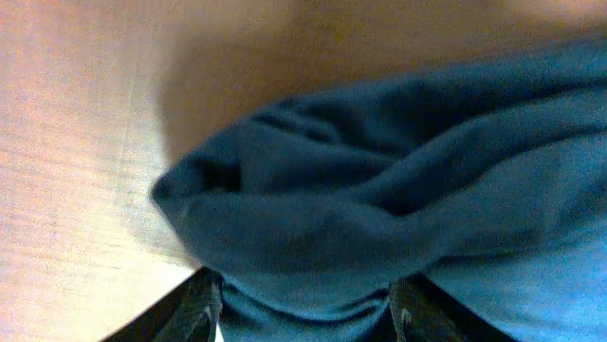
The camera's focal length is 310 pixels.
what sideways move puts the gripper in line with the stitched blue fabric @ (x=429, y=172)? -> Best guess: 3.8 cm right.
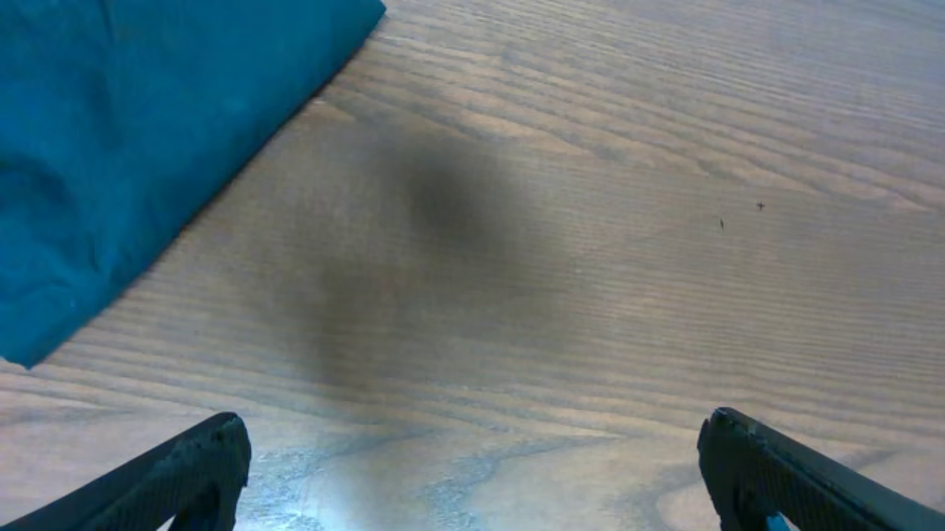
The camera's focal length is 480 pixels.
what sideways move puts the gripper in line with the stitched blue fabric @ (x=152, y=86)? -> Best guess: 16.6 cm left.
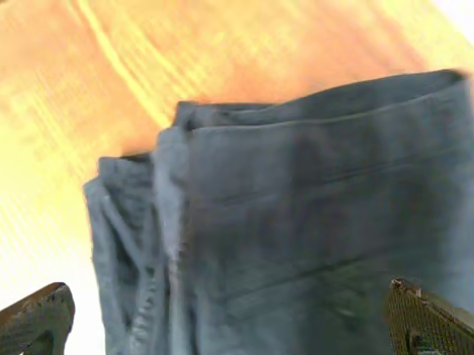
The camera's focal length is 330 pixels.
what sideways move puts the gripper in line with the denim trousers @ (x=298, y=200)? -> Best guess: 5.7 cm right.
